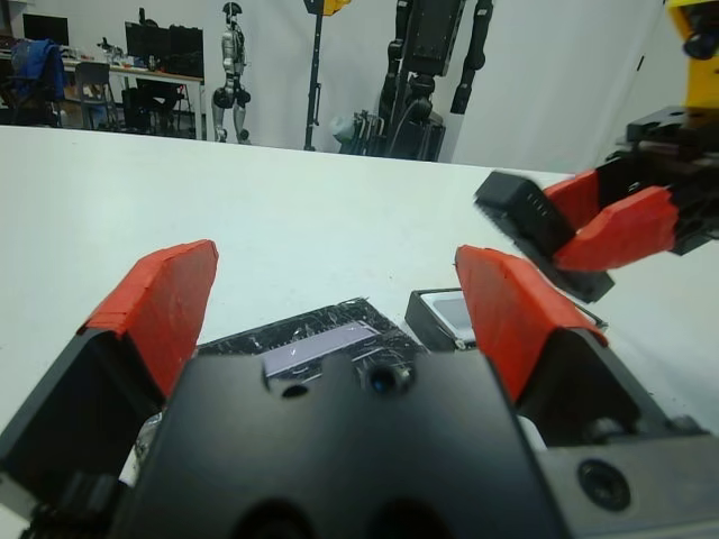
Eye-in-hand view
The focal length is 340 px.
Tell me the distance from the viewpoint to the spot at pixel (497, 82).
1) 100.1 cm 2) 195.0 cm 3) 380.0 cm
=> 2
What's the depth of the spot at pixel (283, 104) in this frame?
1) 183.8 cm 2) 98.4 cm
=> 1
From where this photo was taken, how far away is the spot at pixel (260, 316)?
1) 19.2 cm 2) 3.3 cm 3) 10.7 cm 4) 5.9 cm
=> 1
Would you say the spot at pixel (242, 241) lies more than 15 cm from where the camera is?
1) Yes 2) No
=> 1
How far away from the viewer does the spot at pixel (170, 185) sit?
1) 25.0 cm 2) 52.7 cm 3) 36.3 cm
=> 3
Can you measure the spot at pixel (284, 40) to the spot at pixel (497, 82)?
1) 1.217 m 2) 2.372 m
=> 1
